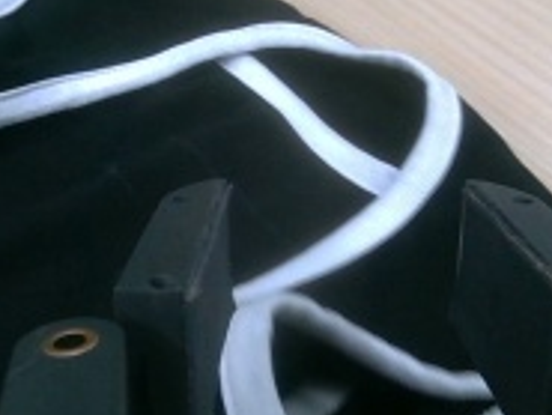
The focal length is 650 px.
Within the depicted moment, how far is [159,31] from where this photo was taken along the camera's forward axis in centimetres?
22.8

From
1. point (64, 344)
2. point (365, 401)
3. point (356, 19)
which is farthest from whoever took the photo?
point (356, 19)

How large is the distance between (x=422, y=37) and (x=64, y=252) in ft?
0.474

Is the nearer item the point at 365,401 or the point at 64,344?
the point at 64,344

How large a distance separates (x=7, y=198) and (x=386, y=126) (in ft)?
0.387

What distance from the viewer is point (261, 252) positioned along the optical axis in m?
0.181

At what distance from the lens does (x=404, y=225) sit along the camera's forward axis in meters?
0.182

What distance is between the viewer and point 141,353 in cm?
7.3

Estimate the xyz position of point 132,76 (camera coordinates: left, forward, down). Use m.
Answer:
(0.047, 0.214, -0.043)

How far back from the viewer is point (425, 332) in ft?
0.552

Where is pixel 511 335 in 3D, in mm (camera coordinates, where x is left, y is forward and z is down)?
(-30, 83, 16)

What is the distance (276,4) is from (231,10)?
0.056 feet

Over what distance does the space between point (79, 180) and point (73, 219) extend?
0.014 m

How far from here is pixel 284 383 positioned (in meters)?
0.163

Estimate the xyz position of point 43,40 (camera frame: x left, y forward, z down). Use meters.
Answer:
(0.081, 0.225, -0.058)

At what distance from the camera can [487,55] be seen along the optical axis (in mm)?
230

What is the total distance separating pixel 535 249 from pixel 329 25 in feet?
0.567

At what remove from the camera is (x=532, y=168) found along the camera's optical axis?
0.203 metres

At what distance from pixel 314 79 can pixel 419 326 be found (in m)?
0.092

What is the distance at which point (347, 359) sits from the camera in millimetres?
165

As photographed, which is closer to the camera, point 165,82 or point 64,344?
point 64,344

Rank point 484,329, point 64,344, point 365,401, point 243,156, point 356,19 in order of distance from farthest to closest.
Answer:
1. point 356,19
2. point 243,156
3. point 365,401
4. point 484,329
5. point 64,344

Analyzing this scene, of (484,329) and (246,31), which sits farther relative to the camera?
(246,31)
